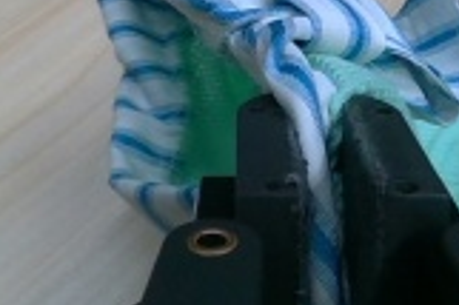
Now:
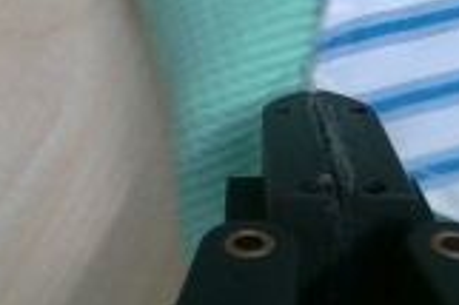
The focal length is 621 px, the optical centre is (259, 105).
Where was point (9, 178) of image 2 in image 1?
out of view
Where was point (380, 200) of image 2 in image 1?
on the gripper
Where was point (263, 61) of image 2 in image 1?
out of view
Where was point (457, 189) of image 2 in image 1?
out of view
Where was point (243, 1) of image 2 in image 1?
out of view
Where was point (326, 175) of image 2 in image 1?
on the gripper
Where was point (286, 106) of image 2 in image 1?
on the gripper
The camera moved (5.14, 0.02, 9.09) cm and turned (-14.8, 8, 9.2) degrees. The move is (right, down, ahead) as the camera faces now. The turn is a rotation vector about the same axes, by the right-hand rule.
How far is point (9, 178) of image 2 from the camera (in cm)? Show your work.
Same point in image 1: out of view, so can't triangulate
Depth ≈ 12.7 cm
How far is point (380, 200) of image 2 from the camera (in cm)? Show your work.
Same point in image 1: it moves with the camera, so can't triangulate
Depth ≈ 7.7 cm
